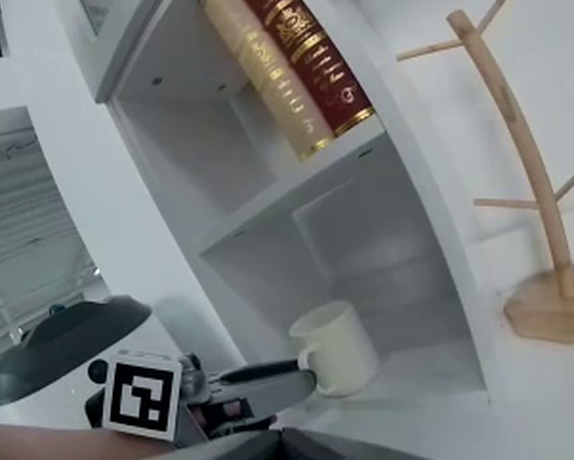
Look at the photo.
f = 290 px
Query: distance from camera to the wooden mug tree, in centimeters? (Use "NOT_FOUND" if it's out of view.)
Result: 24.3cm
Query: what is distance of the surface at column 401, row 346 to the camera
(in centimeters)
Result: 35.5cm
Query: Locate the cup with one point. (Use "NOT_FOUND" if it's out of view.)
Result: column 332, row 346
